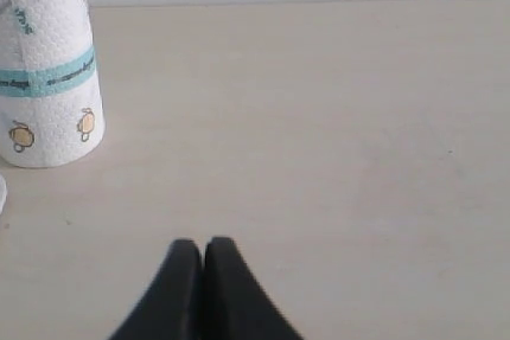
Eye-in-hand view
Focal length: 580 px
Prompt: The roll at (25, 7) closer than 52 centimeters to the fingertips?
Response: yes

